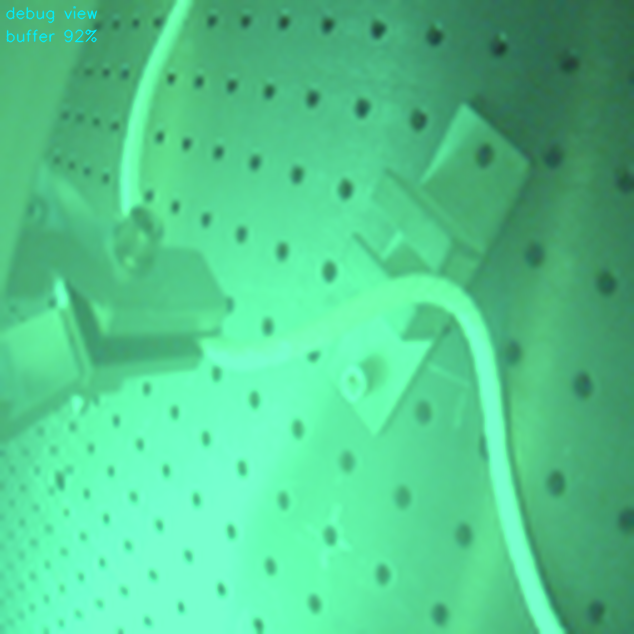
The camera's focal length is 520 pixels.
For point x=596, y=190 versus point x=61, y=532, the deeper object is point x=61, y=532.
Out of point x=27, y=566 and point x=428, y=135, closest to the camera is point x=428, y=135.
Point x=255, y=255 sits 8.9 inches from the camera.
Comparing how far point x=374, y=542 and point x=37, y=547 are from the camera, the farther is point x=37, y=547.
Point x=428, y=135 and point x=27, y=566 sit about 15.7 inches from each other.
